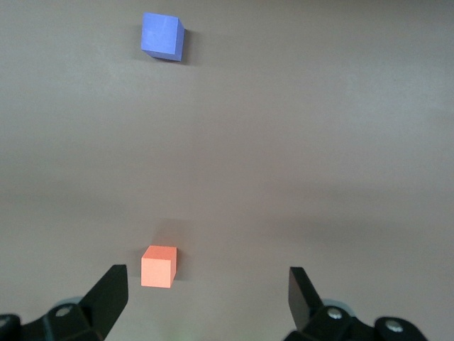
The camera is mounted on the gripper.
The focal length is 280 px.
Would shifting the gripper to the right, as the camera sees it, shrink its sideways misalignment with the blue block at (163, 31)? no
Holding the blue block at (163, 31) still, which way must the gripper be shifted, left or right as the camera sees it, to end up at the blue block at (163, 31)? left
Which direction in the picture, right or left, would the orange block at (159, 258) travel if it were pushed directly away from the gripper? left
